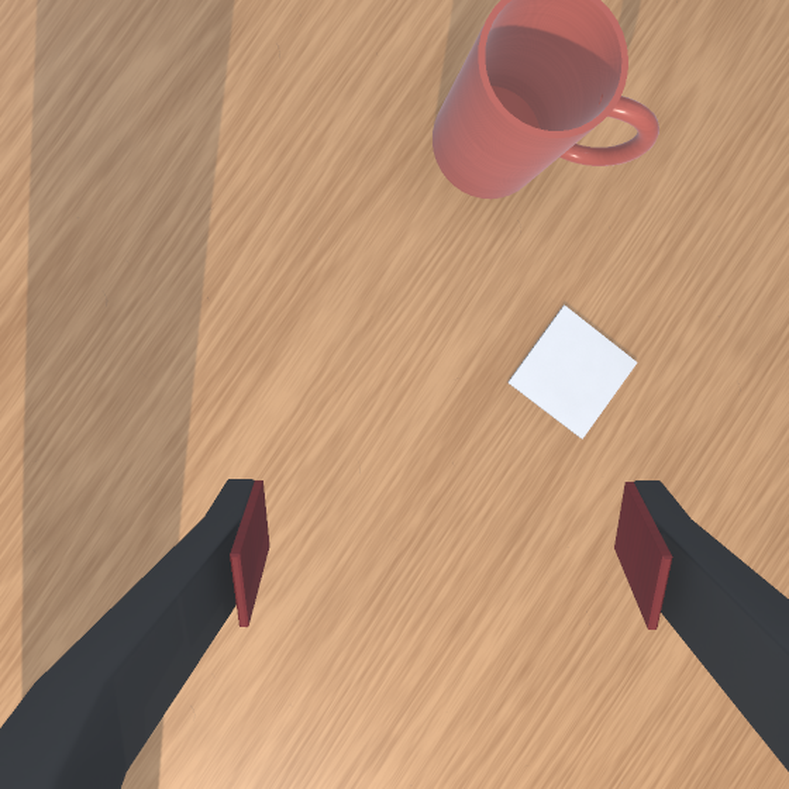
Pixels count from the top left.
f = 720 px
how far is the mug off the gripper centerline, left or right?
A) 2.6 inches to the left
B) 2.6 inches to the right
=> B) 2.6 inches to the right
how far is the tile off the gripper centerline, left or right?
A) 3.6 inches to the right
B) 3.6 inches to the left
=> A) 3.6 inches to the right
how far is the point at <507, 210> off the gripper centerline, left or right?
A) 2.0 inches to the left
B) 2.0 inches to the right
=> B) 2.0 inches to the right
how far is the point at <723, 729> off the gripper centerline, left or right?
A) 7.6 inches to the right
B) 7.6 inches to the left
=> A) 7.6 inches to the right
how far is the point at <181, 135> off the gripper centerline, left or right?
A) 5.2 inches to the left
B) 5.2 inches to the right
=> A) 5.2 inches to the left
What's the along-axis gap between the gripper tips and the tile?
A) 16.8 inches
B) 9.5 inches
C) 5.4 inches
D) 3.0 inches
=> B) 9.5 inches
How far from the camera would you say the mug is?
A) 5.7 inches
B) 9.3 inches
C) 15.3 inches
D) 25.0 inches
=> C) 15.3 inches
